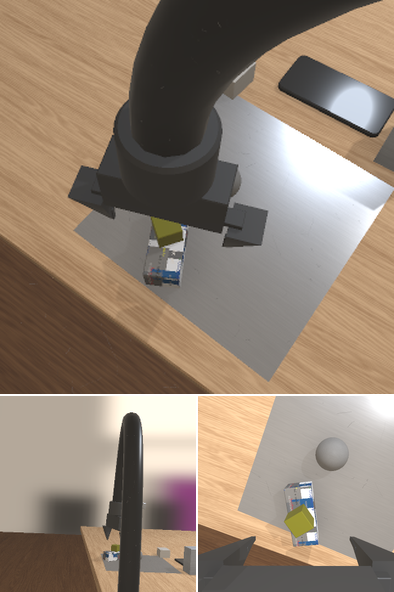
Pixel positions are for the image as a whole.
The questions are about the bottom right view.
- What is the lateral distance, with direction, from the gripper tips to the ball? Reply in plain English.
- It comes to 3.4 cm to the right.
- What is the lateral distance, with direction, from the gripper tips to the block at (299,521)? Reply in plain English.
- It comes to 0.4 cm to the left.
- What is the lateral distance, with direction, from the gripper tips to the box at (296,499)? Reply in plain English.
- It comes to 1.0 cm to the left.
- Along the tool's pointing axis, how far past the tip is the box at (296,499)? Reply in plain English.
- Roughly 3.4 cm ahead of the tips.
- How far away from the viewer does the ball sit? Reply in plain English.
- 16.4 cm from the camera.
